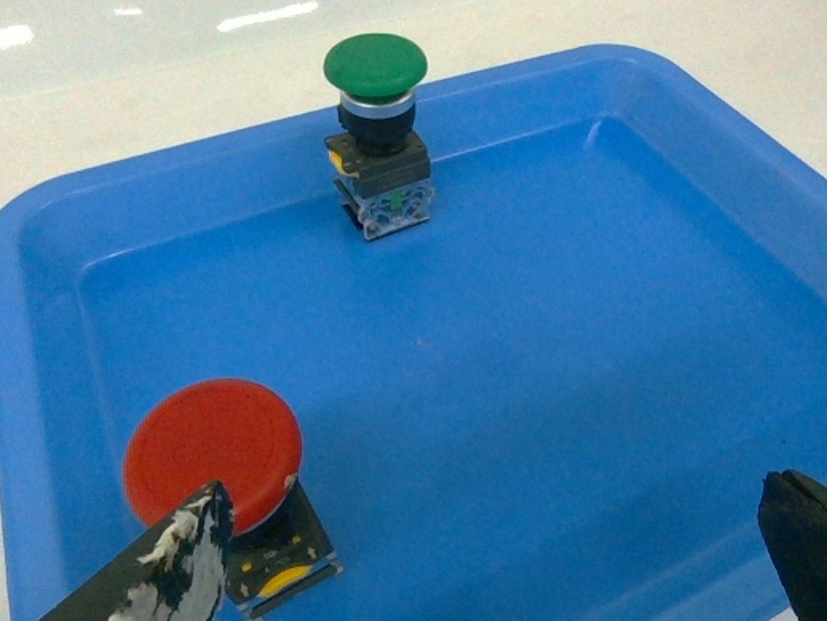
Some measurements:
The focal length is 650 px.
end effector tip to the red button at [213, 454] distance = 0.07 m
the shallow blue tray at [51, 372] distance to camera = 0.21 m
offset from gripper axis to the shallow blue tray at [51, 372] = left 0.14 m; down 0.04 m
